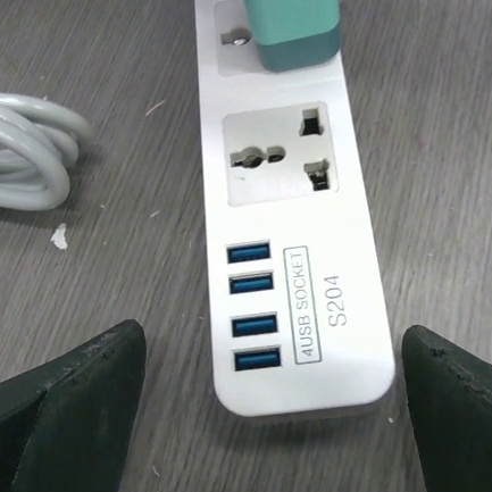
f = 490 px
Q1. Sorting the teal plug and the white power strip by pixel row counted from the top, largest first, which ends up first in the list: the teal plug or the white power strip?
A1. the white power strip

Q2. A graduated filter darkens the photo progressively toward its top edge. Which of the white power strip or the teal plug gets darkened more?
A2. the teal plug

